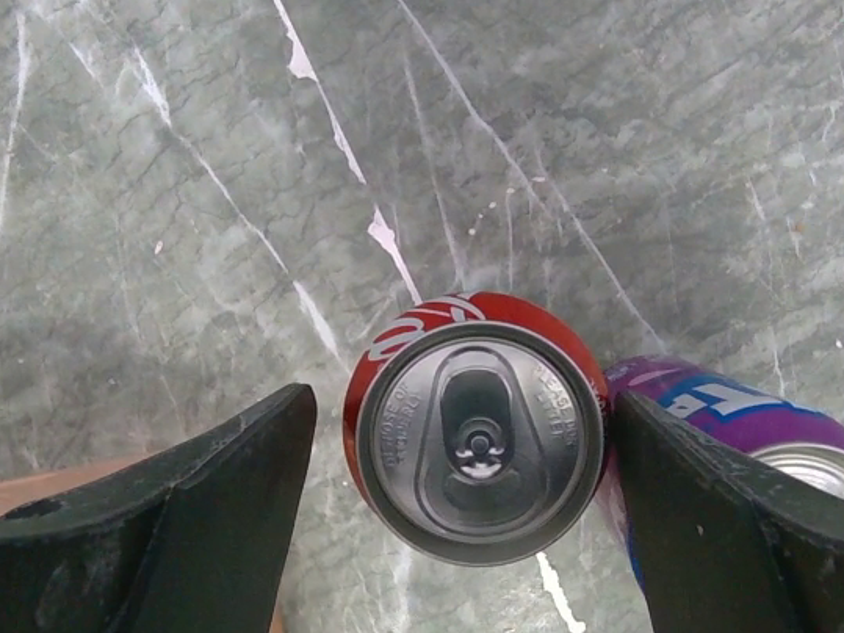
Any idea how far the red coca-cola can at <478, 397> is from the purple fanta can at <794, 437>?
~71 millimetres.
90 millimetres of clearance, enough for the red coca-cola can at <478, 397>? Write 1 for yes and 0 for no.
1
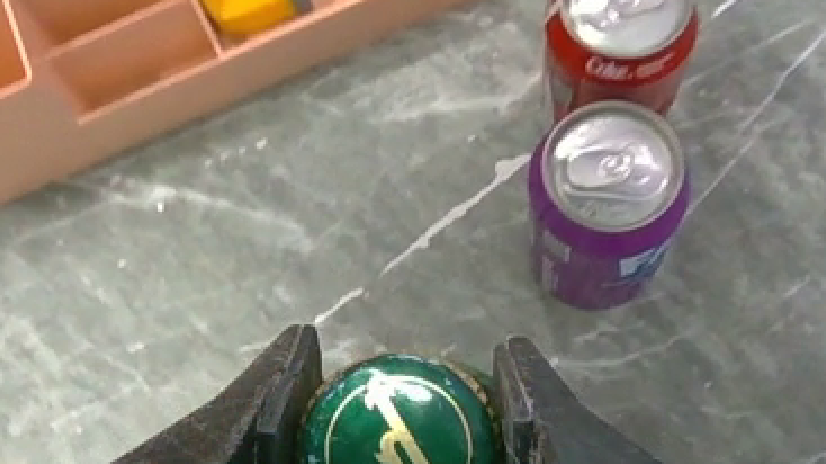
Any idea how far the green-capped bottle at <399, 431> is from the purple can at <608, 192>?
~241 millimetres.
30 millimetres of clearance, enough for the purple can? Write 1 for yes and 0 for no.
0
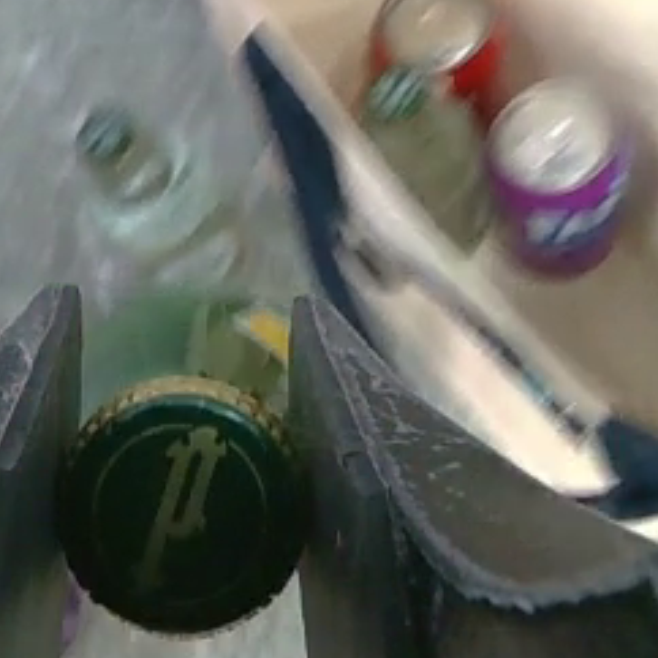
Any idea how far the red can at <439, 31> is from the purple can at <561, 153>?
~90 millimetres.
